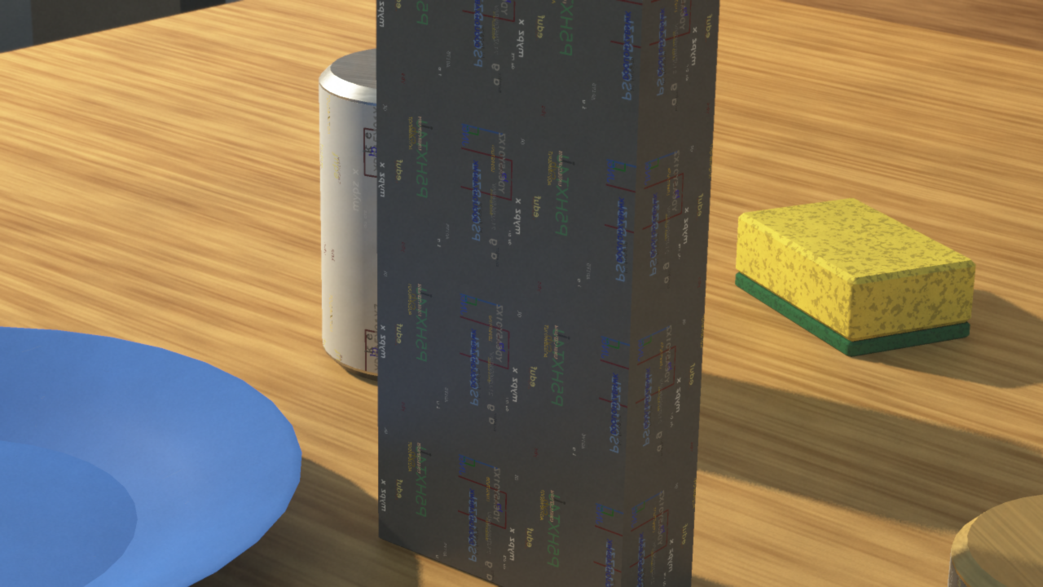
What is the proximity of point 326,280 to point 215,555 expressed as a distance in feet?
0.653

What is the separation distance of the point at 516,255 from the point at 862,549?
0.511 feet

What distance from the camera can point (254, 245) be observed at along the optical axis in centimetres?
96.1

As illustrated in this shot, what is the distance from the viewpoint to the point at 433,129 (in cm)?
64.3

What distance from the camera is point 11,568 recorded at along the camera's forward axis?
0.672 meters

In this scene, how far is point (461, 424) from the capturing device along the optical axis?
667 millimetres

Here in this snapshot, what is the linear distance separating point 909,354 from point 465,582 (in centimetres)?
25.2

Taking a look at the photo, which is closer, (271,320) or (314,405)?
(314,405)

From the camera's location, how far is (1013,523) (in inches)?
25.27

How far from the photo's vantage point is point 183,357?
77.6 cm

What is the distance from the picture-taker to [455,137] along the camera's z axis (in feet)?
2.094

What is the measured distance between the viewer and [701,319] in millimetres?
645

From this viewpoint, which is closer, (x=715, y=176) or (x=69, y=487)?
(x=69, y=487)

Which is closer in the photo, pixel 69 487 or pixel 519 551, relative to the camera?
pixel 519 551

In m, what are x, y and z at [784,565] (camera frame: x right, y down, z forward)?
(0.081, 0.083, 0.692)

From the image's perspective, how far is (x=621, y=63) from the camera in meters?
0.594

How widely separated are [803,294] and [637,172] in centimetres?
28.7

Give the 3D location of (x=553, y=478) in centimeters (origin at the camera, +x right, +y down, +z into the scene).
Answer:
(0.9, 5.3, 64.9)

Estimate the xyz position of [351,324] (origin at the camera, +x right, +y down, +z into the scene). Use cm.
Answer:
(-6.1, 1.1, 81.7)

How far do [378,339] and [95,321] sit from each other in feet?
0.753

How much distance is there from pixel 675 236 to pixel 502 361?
6.5 cm

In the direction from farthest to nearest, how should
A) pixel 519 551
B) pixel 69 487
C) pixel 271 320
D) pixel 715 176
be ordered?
pixel 715 176
pixel 271 320
pixel 69 487
pixel 519 551

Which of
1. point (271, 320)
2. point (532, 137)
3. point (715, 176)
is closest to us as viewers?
point (532, 137)
